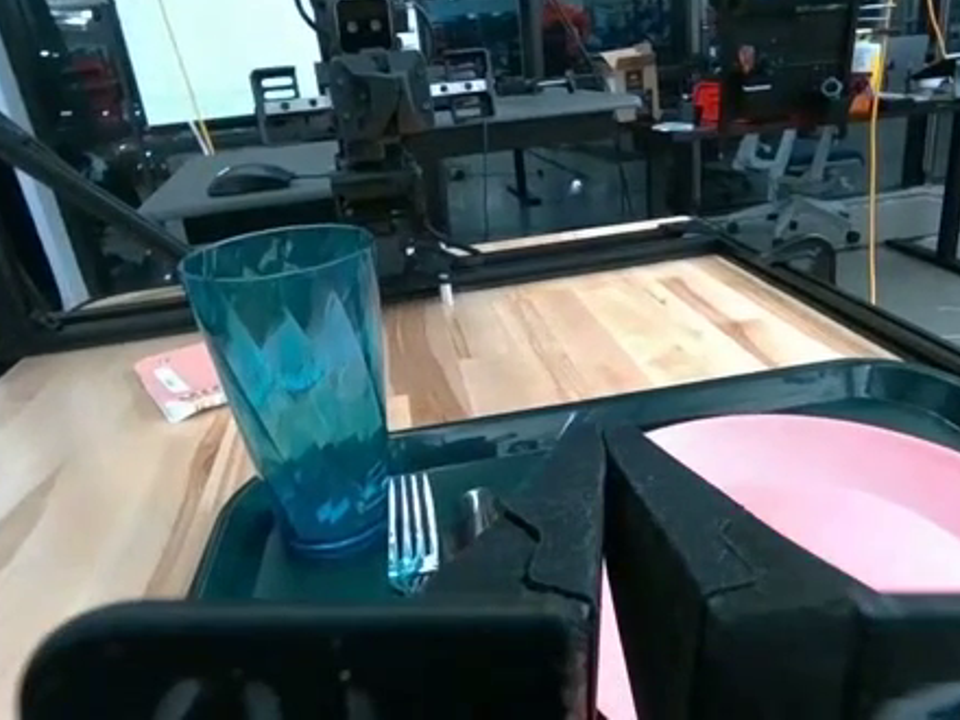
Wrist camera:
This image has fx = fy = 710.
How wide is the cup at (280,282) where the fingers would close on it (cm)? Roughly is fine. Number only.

7

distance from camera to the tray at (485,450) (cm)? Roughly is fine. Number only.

44

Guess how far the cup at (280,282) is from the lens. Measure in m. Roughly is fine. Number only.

0.30

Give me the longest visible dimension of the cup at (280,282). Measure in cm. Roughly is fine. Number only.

17

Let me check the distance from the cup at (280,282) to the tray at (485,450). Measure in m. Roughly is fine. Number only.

0.19

